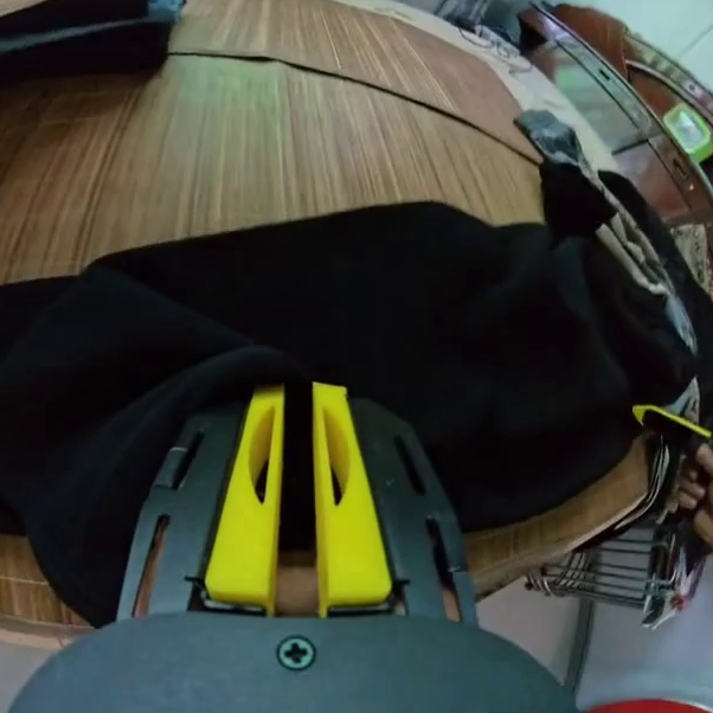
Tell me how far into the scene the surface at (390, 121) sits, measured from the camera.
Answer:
It's 17.5 inches away.
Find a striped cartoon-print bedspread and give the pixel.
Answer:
This photo doesn't show any striped cartoon-print bedspread.
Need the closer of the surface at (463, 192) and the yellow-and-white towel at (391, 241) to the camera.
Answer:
I'd need a view that shows the yellow-and-white towel, and this one doesn't.
